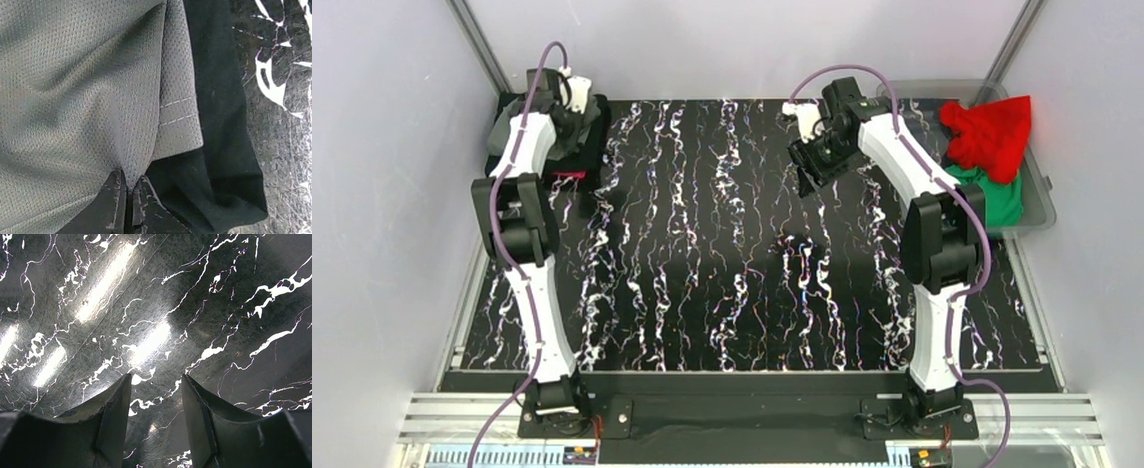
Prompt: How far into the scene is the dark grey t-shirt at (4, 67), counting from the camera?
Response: Its depth is about 14.4 cm.

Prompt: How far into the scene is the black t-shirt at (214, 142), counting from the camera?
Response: Its depth is about 19.0 cm.

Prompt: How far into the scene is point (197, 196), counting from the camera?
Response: Its depth is about 15.5 cm.

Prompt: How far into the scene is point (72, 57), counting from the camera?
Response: Its depth is about 14.0 cm.

